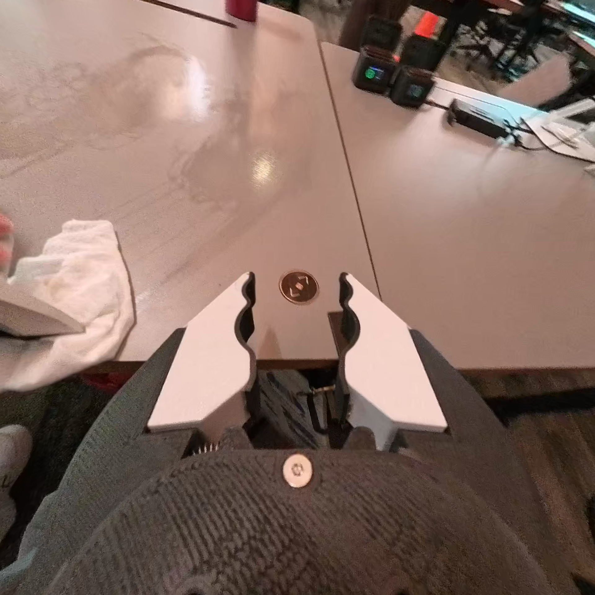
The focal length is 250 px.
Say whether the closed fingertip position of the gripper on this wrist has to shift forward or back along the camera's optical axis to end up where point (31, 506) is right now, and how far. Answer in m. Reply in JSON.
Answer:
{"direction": "forward", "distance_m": 0.455}

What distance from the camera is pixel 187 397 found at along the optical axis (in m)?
0.068

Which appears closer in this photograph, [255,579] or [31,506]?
[255,579]

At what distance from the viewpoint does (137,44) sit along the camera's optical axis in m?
0.338

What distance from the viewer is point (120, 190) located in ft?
0.719

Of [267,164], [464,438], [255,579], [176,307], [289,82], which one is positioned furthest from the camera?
[289,82]

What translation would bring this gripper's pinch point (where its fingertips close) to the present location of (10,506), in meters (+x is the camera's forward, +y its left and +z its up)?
(0.436, 0.677, -0.508)

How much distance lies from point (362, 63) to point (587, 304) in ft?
1.808

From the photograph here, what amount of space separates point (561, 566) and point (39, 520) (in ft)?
2.865

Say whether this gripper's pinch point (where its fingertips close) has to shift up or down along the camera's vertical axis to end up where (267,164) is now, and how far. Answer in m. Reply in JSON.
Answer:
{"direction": "up", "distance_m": 0.137}

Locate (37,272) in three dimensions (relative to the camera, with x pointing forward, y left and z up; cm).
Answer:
(16.3, 16.9, 1.6)

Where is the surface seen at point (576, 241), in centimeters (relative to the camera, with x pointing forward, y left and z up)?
(43.0, -48.0, 9.6)

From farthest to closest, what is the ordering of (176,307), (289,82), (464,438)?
(289,82)
(176,307)
(464,438)

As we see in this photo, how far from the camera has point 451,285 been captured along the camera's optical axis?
0.999 feet

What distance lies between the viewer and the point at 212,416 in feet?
0.208

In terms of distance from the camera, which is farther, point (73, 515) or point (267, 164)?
point (267, 164)

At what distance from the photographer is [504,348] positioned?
27.9cm

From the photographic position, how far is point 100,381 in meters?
0.557

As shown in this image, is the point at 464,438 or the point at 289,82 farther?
the point at 289,82

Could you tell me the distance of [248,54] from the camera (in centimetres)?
40.4

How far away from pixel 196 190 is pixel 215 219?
1.58 inches

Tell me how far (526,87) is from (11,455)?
3675mm

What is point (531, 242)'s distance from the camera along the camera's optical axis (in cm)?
39.5

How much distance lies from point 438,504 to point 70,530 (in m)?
0.067

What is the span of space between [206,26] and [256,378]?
596 millimetres

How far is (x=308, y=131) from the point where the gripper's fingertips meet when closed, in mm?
281

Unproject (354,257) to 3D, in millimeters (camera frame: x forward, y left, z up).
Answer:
(248, -56, 39)
